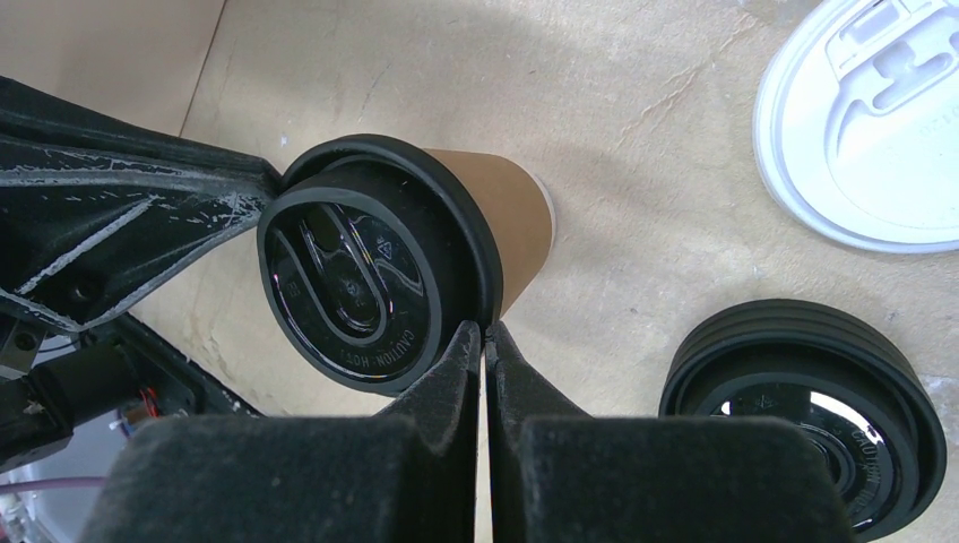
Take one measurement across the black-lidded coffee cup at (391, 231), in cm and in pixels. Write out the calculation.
True span ~ 6.7 cm
Edge pixels: (326, 144), (460, 322)
Span in pixels = sqrt((460 - 326)**2 + (322 - 144)**2) = 223 px
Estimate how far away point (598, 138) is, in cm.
20.7
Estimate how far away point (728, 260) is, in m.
0.198
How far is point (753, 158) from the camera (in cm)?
18.3
